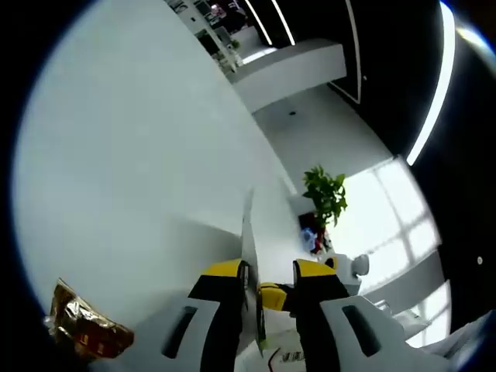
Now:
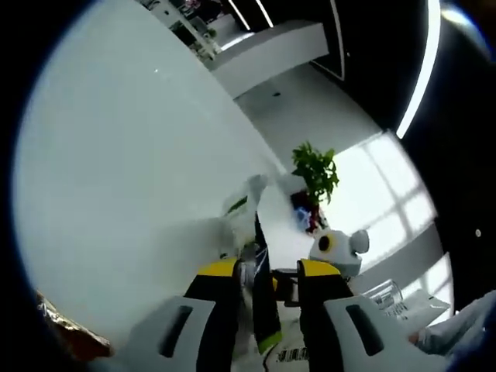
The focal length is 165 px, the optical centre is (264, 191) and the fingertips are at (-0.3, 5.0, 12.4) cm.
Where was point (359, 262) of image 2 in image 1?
[359, 283]
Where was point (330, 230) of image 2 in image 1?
[334, 253]
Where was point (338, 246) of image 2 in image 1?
[340, 268]
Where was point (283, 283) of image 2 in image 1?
[290, 296]
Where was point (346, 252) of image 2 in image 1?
[347, 273]
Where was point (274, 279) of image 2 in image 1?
[280, 290]
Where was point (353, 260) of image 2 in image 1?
[353, 280]
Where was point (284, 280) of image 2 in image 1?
[289, 292]
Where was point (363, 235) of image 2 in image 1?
[364, 259]
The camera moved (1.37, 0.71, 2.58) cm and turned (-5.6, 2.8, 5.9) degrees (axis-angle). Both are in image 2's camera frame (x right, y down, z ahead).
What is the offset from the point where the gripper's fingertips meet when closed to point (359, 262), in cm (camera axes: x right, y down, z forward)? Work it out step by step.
Match in image 1: (359, 283)
Lens distortion: too large to triangulate
Estimated depth ~ 19.1 cm
Right of the camera ~ 13.6 cm
Down from the camera ~ 10.2 cm
From the fingertips = (right, down, depth) - fingertips = (13.6, 10.2, 19.1) - (-0.3, 5.0, 12.4) = (13.9, 5.2, 6.7) cm
Is that point where the fingertips would close? no
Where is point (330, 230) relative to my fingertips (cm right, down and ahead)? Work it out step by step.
Match in image 1: (334, 253)
Lens distortion: too large to triangulate
Estimated depth ~ 21.7 cm
Right of the camera ~ 9.4 cm
Down from the camera ~ 5.6 cm
From the fingertips = (right, down, depth) - fingertips = (9.4, 5.6, 21.7) - (-0.3, 5.0, 12.4) = (9.7, 0.6, 9.3) cm
Is that point where the fingertips would close? no
